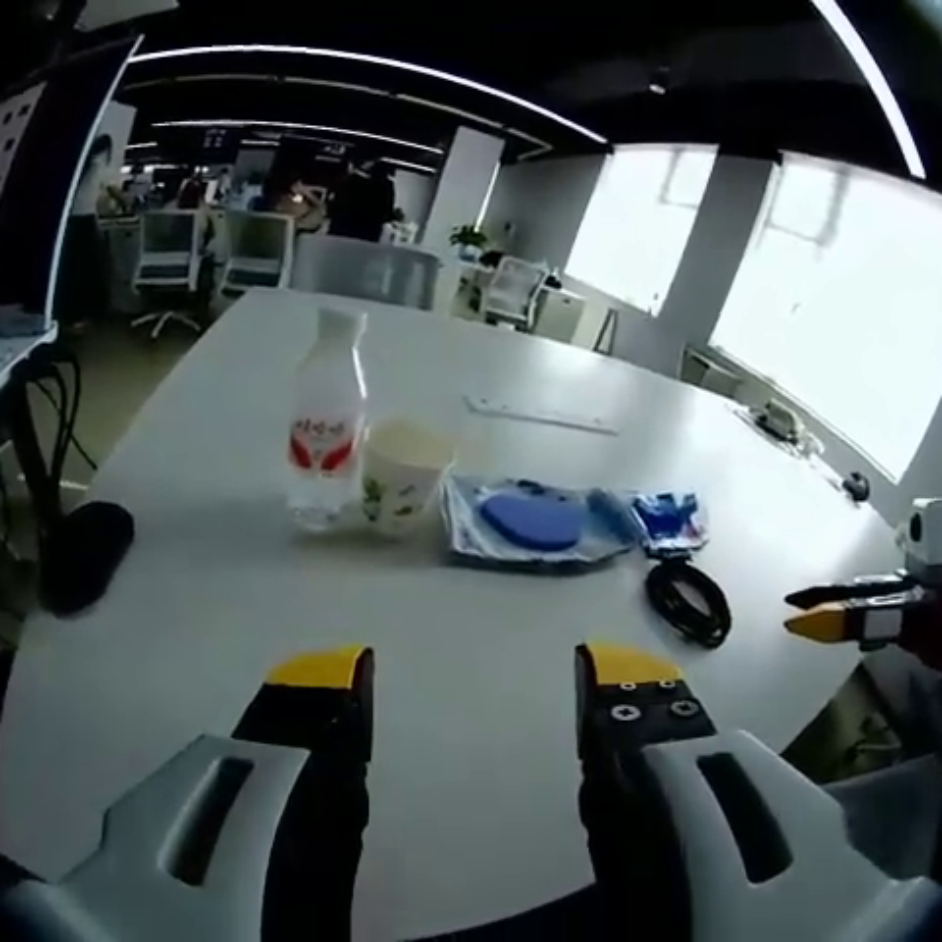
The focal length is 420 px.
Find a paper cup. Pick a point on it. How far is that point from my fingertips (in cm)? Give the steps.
Where the fingertips would meet: at (467, 628), depth ≈ 12.4 cm
Paper cup: at (409, 460), depth ≈ 31.9 cm
Forward = object depth − fingertip depth = 31.9 − 12.4 = 19.5 cm
Right of the fingertips ≈ -4.9 cm
Down from the fingertips ≈ -5.7 cm
Distance = √(forward² + right² + down²) = √(19.5² + (-4.9)² + (-5.7)²) = 20.9 cm
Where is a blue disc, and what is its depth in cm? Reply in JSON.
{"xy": [548, 524], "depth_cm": 40.0}
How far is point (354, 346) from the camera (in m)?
0.26
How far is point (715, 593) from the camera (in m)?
0.38
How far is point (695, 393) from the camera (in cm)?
140.8
